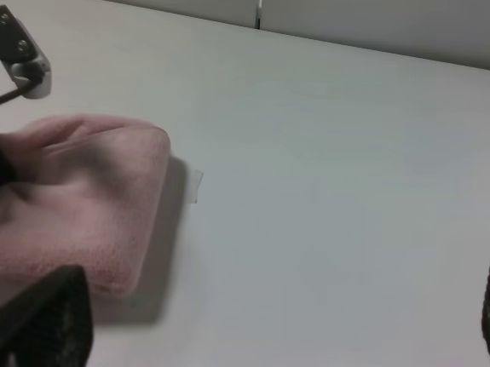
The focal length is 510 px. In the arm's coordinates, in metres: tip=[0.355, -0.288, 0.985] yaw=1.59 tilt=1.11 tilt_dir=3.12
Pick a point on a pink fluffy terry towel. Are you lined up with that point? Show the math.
Pink fluffy terry towel: at (80, 205)
Where the gripper would land if lowered straight down: below the image
Gap right in the image ≈ -0.124 m
Gap up in the image ≈ 0.163 m
Image right, in the arm's axes = (cos(yaw), sin(yaw)) = (cos(1.59), sin(1.59)) = (-0.019, 1.000)
Image up, in the arm's axes = (-sin(yaw), cos(yaw)) = (-1.000, -0.019)
Move = gap right × image right + gap up × image up = -0.124 × (-0.019, 1.000) + 0.163 × (-1.000, -0.019) = (-0.161, -0.127) m
Target = tip + move = (0.355, -0.288) + (-0.161, -0.127) = (0.194, -0.415) m
Distance to move = √((-0.161)² + (-0.127)²) = 0.205 m
Lined up (within 0.02 m)? 0.205 ≥ 0.02, so no
